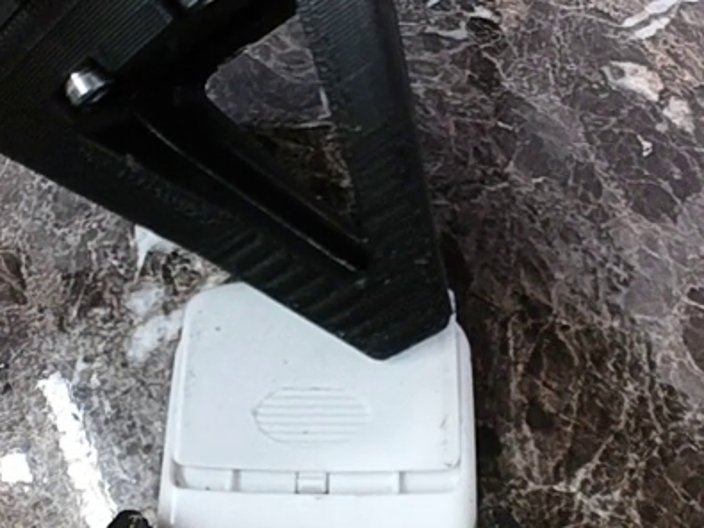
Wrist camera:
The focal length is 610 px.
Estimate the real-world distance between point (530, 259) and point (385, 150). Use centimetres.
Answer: 5.7 cm
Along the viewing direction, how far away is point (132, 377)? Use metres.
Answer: 0.125 m
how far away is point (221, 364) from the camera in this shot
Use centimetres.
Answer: 10.6 cm
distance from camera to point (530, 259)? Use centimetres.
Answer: 12.6 cm
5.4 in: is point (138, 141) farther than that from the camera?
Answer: nope
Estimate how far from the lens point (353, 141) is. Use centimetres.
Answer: 8.1 cm
